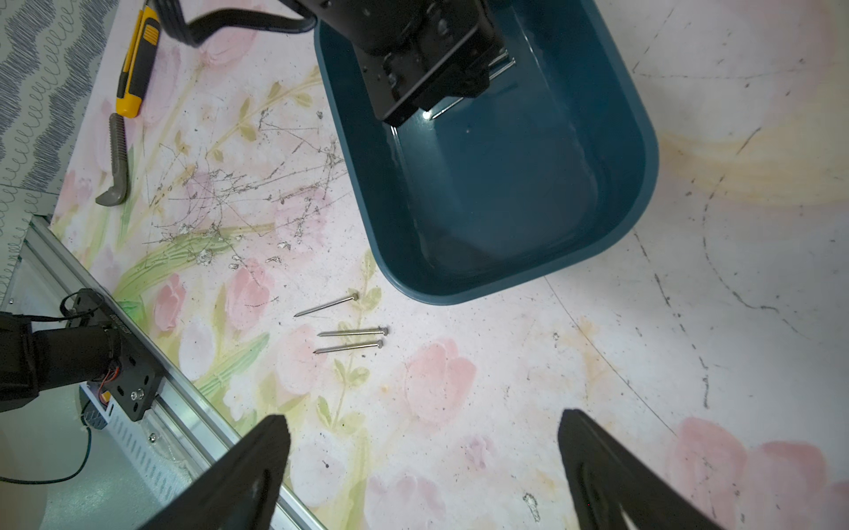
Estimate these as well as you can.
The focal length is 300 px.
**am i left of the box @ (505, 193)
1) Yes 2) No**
1

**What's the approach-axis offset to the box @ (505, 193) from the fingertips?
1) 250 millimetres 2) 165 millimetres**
2

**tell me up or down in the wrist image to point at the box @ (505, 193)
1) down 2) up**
2

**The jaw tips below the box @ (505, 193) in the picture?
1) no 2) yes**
2

